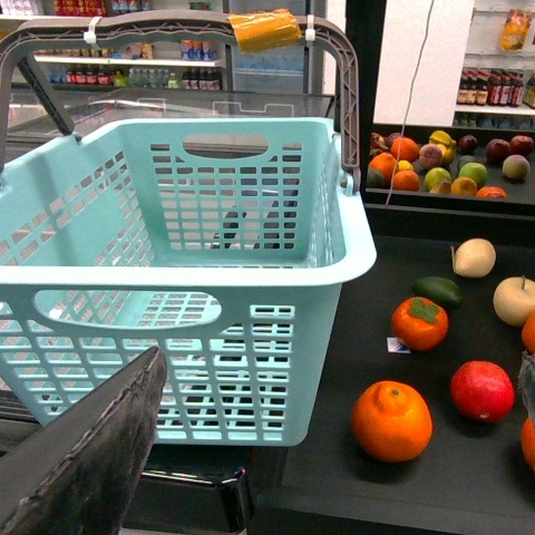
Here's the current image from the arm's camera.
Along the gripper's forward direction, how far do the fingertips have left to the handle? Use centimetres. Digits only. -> 26.5
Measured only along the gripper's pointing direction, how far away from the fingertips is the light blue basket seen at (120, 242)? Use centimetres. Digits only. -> 35.4
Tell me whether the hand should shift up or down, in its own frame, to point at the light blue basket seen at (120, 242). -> down
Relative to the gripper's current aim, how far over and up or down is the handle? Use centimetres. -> 10.1 left, then 6.5 up
